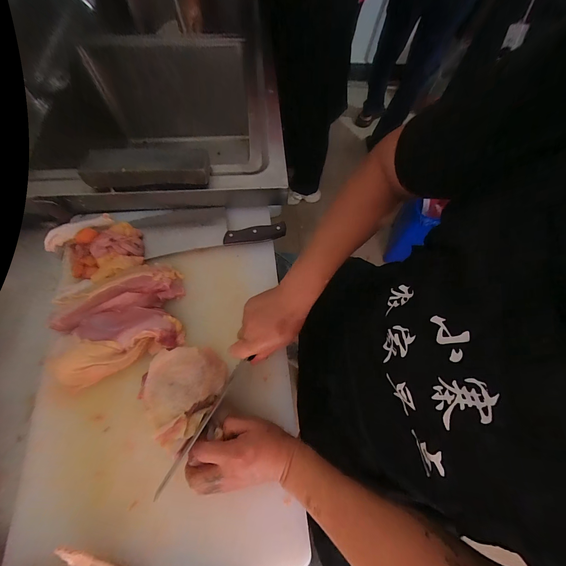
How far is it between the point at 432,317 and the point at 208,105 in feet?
3.406

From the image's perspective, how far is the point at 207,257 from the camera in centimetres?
53.3

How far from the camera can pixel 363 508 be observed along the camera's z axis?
298 mm

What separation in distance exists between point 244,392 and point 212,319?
157 mm

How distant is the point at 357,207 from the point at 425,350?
0.760 ft

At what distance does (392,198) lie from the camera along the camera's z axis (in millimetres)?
393

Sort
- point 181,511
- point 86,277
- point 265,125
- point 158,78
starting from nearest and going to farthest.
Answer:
point 181,511, point 86,277, point 265,125, point 158,78

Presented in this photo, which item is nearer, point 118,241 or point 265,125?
point 118,241

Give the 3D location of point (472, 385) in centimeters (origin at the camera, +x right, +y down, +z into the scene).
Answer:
(15.4, 8.3, 22.0)

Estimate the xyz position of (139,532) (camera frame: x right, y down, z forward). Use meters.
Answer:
(-0.196, 0.341, 0.369)

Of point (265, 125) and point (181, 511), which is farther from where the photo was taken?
point (265, 125)

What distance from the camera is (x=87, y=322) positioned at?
431 millimetres

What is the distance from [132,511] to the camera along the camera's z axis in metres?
0.379

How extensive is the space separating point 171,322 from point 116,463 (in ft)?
0.707

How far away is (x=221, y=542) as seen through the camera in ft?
1.213

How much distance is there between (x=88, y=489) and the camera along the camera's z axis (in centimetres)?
38.3

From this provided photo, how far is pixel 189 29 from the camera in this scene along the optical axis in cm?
95.2

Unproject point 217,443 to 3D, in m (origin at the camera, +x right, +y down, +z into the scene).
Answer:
(-0.085, 0.209, 0.353)

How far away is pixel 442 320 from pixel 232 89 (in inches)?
37.58

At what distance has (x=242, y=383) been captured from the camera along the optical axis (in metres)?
0.447

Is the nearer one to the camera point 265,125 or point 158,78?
point 265,125

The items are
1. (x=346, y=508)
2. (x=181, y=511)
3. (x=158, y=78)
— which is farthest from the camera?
(x=158, y=78)

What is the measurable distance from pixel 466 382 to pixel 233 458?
28.4 cm
